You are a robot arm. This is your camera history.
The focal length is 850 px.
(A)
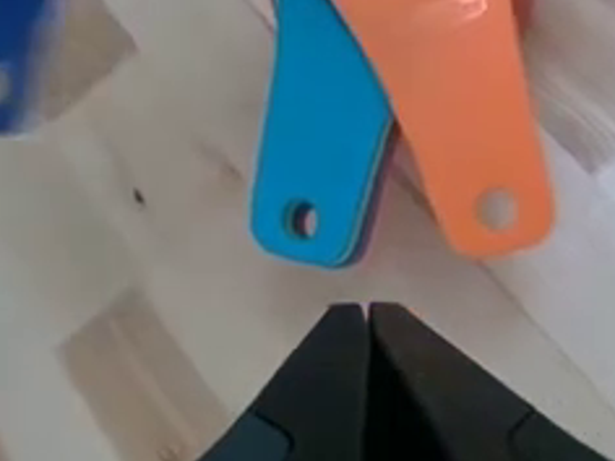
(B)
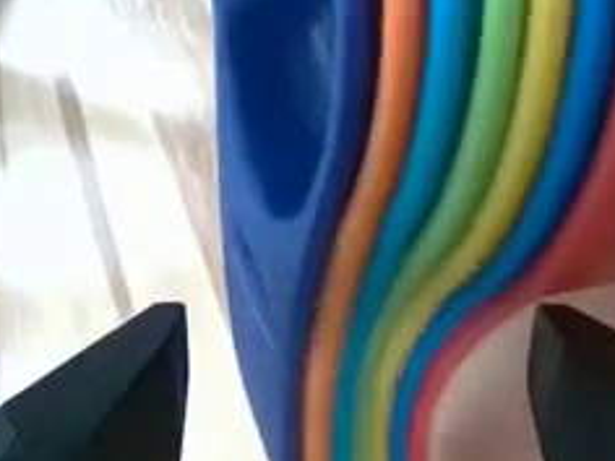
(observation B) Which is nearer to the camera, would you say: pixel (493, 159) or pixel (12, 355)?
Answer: Pretty sure it's pixel (493, 159).
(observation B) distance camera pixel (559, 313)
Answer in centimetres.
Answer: That's 10.1 centimetres.
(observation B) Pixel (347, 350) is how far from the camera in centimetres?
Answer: It's about 9.8 centimetres away.
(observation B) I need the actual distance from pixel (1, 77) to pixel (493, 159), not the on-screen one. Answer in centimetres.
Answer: I get 48.1 centimetres.
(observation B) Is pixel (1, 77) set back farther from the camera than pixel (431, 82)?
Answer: Yes
